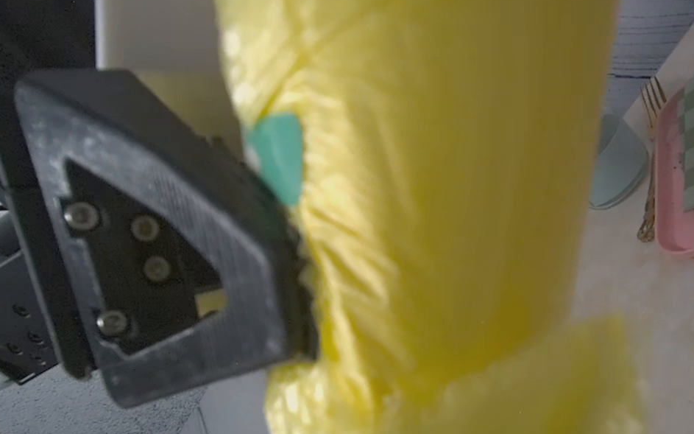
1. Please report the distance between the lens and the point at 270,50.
The depth is 2.2 in.
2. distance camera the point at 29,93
I'd say 3.9 in.
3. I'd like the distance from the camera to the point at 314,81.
Looks like 2.0 in.
